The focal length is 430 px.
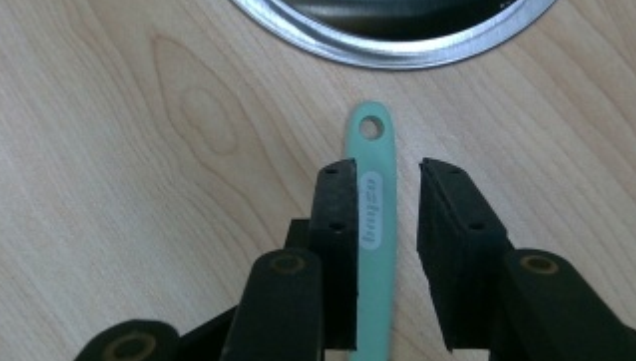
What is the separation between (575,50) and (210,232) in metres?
0.137

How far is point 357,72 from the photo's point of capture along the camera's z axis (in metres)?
0.141

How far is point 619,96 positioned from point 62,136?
7.26 inches

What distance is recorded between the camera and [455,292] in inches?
2.97

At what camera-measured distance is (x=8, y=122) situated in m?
0.142

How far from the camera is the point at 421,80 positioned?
14.1 centimetres

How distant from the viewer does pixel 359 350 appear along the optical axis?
141mm

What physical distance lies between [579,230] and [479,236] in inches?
3.72

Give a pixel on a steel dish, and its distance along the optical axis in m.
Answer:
(379, 38), 0.138 m

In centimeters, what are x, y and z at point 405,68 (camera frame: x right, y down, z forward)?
(2.9, -3.7, 14.0)

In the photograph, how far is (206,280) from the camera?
0.144 meters

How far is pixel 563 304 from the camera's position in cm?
5.9

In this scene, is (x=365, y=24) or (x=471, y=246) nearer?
(x=471, y=246)

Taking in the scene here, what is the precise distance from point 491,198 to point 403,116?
0.041m

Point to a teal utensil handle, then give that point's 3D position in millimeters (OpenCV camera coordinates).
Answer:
(373, 198), at (18, 6, 138)

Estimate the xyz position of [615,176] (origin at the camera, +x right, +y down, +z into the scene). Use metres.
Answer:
(0.103, -0.001, 0.142)

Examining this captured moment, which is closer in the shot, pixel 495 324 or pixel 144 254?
pixel 495 324

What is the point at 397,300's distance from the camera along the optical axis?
0.144m

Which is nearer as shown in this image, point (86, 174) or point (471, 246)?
point (471, 246)

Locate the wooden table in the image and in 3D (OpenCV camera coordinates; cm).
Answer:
[80, 176], at (-7.5, -0.1, 14.3)
